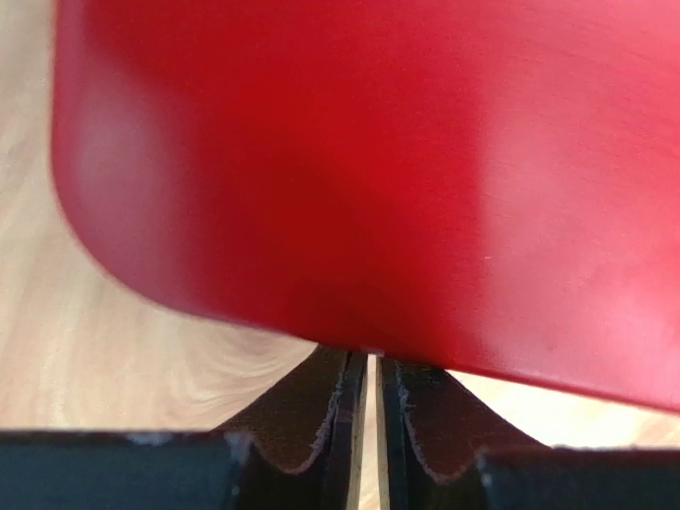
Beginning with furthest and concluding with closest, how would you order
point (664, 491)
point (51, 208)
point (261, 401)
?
point (51, 208) → point (261, 401) → point (664, 491)

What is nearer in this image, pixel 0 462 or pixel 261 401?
pixel 0 462

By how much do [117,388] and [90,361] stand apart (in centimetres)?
1.1

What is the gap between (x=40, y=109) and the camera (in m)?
0.138

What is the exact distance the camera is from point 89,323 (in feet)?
0.537

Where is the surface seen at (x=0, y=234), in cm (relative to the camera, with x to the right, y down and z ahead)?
(-7.8, -0.5, 15.1)

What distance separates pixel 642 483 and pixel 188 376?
0.153 metres

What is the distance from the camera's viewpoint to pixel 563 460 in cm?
3.2

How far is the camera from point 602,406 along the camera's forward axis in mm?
186

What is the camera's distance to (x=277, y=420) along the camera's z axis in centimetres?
8.1

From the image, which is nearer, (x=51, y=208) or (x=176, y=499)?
(x=176, y=499)

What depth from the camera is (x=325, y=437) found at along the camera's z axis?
0.074 metres

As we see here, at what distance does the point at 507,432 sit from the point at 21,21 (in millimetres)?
120

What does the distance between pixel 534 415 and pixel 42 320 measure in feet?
0.448

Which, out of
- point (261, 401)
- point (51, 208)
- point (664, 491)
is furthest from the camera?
point (51, 208)

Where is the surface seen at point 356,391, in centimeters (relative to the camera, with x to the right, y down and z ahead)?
(0.2, 1.9, 9.1)

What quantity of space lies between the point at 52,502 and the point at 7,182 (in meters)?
0.131

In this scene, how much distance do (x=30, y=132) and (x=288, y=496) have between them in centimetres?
12.5

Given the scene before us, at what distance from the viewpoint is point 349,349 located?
0.117 metres

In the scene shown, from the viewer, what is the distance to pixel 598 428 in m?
0.190

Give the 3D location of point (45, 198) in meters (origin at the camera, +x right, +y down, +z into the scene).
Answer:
(-0.066, -0.013, 0.148)

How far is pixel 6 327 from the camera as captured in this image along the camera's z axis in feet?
0.536
